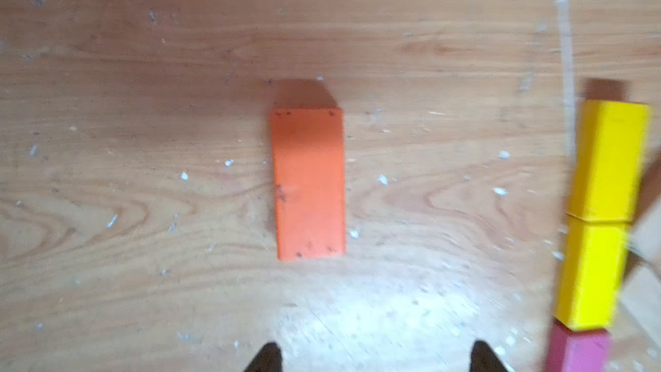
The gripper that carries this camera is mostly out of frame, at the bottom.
Question: Camera view: the wooden block @ (305, 130) left or right of the gripper?
Answer: left

Question: Compute the distance along the gripper's forward axis from the finger tips to the plain wood block @ (648, 301). Give it in inches. Just the number.
Answer: 3.5

Question: Depth of the magenta block @ (576, 349) from the viewer? Give it in inches. Just the number.
Answer: 7.8

Question: For the hand to aim right at the wooden block @ (305, 130), up or down according to its camera?
Answer: up

Question: gripper has to go left to reach the plain wood block @ (648, 301)?
Answer: no

